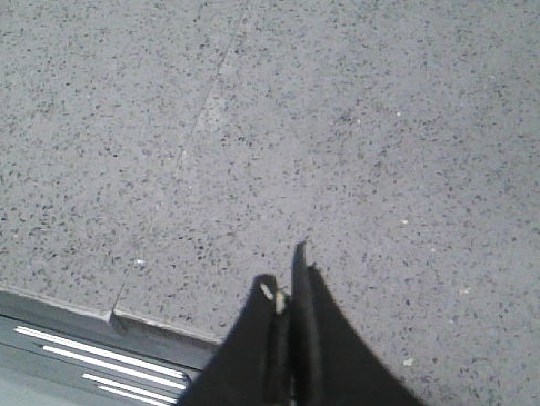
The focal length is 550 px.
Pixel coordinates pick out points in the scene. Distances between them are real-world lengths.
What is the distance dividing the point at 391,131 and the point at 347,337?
24.9 cm

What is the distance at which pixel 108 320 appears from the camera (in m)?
0.265

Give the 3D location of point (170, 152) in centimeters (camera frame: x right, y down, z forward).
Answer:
(-5.6, -2.8, 30.7)

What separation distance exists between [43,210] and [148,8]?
6.00 inches

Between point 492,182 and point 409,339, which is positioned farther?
point 492,182

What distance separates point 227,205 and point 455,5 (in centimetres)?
21.9

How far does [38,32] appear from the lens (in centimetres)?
34.2

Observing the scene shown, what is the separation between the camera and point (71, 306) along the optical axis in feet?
0.874

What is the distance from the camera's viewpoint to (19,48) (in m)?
0.336

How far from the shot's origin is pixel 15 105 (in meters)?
0.317

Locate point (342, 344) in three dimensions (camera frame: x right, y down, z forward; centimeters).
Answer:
(1.1, 2.1, 8.5)

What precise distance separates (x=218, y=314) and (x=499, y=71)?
23.3cm

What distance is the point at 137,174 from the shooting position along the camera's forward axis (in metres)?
0.300

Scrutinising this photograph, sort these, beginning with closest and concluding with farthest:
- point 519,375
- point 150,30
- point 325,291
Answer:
point 325,291, point 519,375, point 150,30

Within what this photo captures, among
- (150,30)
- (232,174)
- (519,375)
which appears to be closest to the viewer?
(519,375)

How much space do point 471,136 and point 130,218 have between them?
20.1 centimetres

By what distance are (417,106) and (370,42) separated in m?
0.056

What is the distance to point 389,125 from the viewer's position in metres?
0.323

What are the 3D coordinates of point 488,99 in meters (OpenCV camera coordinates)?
(0.135, -0.064, 0.335)

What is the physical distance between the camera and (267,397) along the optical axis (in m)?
0.073

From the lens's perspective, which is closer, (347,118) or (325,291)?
(325,291)

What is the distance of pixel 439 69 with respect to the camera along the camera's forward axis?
1.128 ft

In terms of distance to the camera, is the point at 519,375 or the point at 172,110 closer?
the point at 519,375
